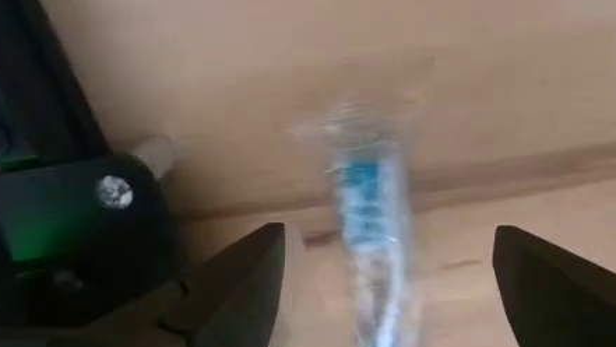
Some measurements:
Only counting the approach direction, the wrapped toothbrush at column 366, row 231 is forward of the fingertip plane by 3.8 cm.
